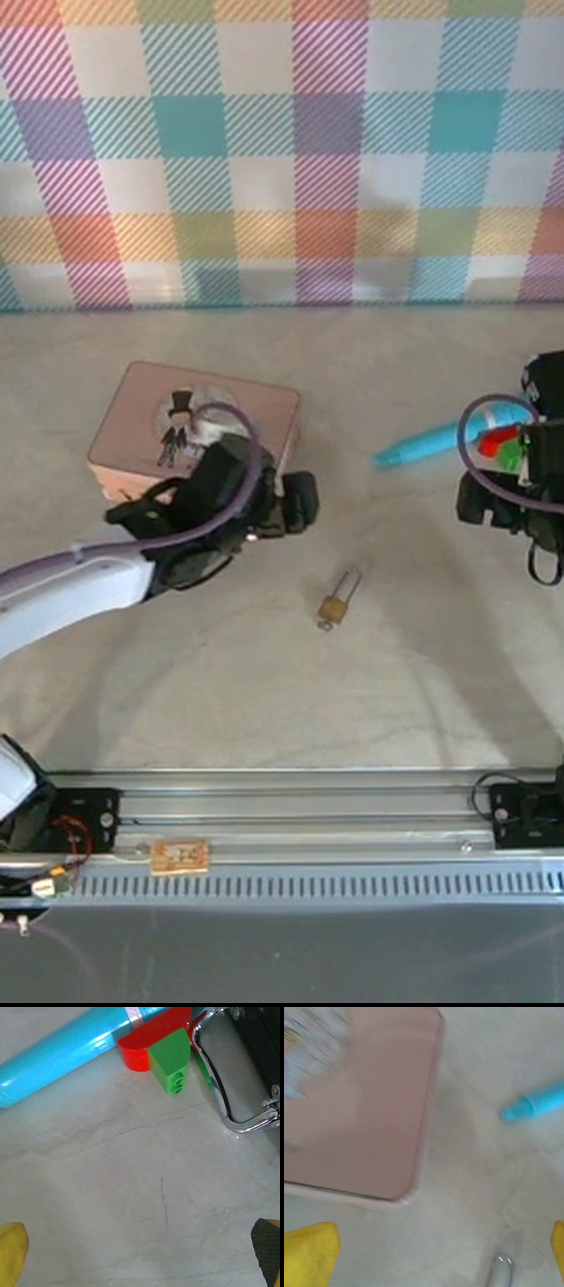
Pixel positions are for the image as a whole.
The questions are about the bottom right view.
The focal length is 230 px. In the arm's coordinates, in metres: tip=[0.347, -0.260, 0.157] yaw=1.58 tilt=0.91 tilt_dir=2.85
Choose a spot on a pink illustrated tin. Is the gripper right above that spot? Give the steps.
Pink illustrated tin: at (347, 1111)
Where the gripper would land: (393, 1240)
Gap right in the image ≈ -0.049 m
Gap up in the image ≈ 0.076 m
Image right, in the arm's axes = (cos(yaw), sin(yaw)) = (cos(1.58), sin(1.58)) = (-0.009, 1.000)
Image up, in the arm's axes = (-sin(yaw), cos(yaw)) = (-1.000, -0.009)
Move = gap right × image right + gap up × image up = -0.049 × (-0.009, 1.000) + 0.076 × (-1.000, -0.009) = (-0.076, -0.050) m
New position = tip + move = (0.347, -0.260) + (-0.076, -0.050) = (0.271, -0.310) m
Length of the move = √((-0.076)² + (-0.050)²) = 0.091 m
Lined up (within 0.02 m)? 0.091 ≥ 0.02, so no
